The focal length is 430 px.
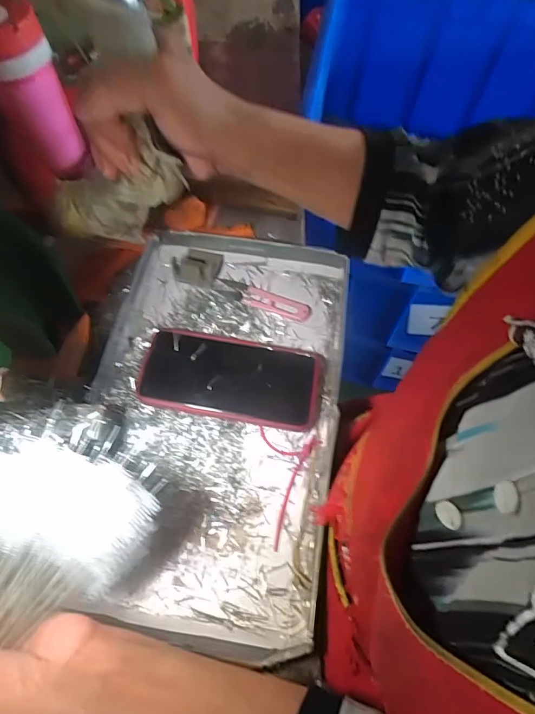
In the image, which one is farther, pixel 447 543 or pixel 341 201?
pixel 341 201

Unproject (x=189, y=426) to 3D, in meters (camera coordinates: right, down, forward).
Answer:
(-0.069, 0.062, 0.381)

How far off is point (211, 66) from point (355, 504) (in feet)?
2.20

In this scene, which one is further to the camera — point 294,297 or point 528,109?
point 528,109

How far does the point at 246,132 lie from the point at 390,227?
0.13 meters

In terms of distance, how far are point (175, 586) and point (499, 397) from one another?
27.2 centimetres

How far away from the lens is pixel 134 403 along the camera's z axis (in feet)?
1.25

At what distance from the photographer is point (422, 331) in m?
0.86

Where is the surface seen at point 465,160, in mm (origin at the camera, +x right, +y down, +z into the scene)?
(137, -136, 297)

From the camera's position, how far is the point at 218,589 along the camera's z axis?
0.33m

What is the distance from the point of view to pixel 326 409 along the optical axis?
39.6 centimetres

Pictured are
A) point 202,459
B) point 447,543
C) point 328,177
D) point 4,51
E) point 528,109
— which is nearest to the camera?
point 447,543

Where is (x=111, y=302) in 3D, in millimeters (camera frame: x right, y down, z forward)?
(-163, -57, 448)

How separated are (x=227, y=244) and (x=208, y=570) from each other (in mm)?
313

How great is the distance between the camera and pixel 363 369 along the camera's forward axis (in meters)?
1.09

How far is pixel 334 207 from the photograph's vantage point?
33.3 centimetres

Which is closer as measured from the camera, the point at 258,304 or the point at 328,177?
the point at 328,177

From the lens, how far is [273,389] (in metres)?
0.39

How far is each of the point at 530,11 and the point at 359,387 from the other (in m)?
0.81

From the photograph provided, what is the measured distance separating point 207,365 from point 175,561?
0.535 feet

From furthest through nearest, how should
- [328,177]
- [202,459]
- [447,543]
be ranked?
[202,459], [328,177], [447,543]

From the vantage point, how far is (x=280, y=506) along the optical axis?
0.36 meters

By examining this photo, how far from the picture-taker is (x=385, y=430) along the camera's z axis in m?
0.29
